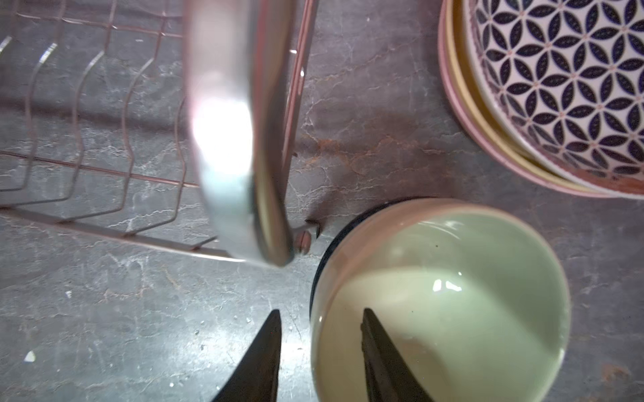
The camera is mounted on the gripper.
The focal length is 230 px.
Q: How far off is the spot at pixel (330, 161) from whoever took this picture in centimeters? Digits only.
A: 18.2
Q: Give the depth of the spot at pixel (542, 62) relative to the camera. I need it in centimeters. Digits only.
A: 15.4
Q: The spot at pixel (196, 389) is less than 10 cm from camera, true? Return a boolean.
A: False
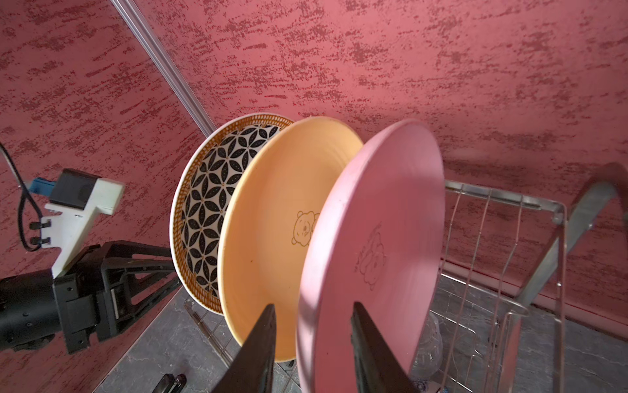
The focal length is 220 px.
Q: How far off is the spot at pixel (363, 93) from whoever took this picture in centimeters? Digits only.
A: 33.3
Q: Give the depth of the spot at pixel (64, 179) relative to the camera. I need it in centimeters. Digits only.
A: 20.0
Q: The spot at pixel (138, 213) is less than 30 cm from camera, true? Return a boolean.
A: False
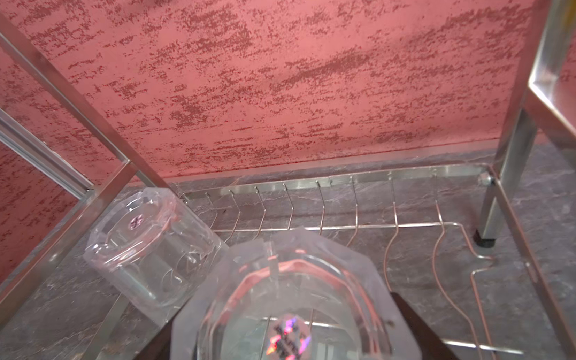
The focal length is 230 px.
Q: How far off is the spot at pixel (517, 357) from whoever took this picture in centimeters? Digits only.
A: 16.4
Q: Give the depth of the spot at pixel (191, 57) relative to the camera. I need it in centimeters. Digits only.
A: 30.8
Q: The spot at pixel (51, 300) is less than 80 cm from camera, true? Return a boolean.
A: True
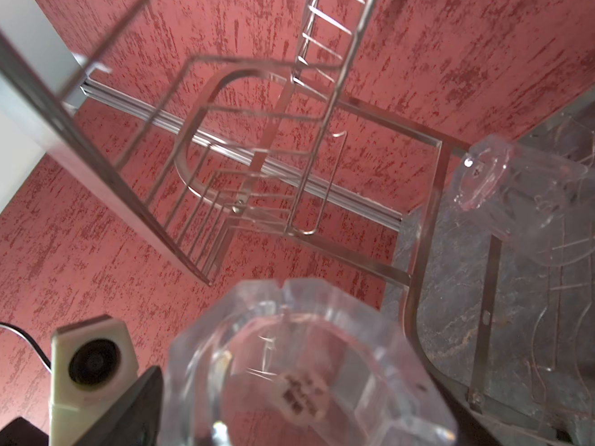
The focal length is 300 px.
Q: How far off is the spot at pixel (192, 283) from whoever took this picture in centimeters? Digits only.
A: 73.9
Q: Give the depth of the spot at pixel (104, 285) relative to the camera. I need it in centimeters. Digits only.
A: 70.4
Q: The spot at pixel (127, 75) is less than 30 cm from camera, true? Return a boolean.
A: False
